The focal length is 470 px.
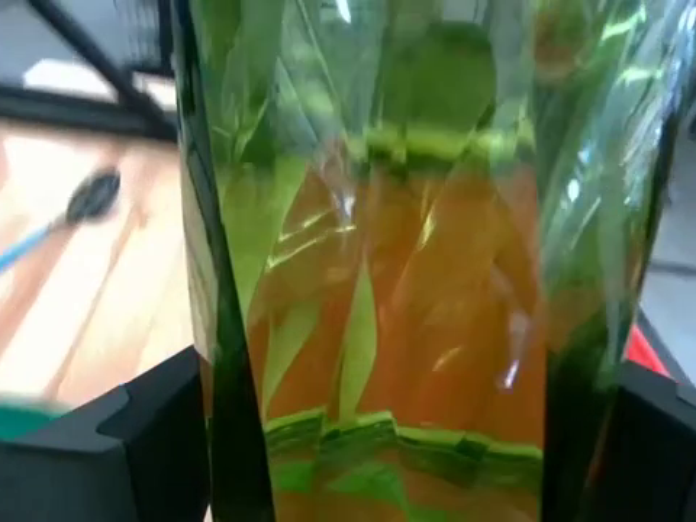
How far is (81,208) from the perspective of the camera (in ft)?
1.438

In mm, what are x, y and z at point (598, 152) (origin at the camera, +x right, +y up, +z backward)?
(36, 15, -68)

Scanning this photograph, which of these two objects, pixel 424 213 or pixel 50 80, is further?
pixel 50 80

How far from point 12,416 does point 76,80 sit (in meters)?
0.520

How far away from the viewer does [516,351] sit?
7.1cm

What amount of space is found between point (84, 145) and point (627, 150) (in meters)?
0.595

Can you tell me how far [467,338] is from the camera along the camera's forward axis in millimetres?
70

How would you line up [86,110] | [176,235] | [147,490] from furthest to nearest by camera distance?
1. [86,110]
2. [176,235]
3. [147,490]

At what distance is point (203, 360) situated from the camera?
0.244 ft

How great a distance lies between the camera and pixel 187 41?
0.209 feet

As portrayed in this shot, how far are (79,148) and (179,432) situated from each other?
56.2 centimetres

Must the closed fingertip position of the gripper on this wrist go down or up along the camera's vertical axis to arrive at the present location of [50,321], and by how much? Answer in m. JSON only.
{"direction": "down", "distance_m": 0.028}

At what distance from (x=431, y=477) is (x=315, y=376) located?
0.082 feet

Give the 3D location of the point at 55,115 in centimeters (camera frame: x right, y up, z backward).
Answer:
(-34.9, 17.4, -54.2)

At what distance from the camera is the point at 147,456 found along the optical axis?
0.061 m

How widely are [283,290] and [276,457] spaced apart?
27 millimetres

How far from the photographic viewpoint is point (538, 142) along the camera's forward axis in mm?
67

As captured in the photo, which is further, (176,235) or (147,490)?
(176,235)

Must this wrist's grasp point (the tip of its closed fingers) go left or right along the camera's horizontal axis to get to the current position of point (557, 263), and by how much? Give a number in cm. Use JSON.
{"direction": "right", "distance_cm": 2.4}

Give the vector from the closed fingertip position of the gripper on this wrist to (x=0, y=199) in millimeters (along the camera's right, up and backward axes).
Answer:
(-344, 79, -329)

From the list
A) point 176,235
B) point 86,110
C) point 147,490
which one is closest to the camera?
point 147,490

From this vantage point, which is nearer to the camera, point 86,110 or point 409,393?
point 409,393

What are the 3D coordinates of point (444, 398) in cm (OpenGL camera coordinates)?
(1.5, -2.1, -7.2)

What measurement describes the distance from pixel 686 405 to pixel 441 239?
0.042 metres

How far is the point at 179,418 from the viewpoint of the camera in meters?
0.070

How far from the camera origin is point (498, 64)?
6.6 centimetres

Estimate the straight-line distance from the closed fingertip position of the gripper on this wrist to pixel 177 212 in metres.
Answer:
0.420
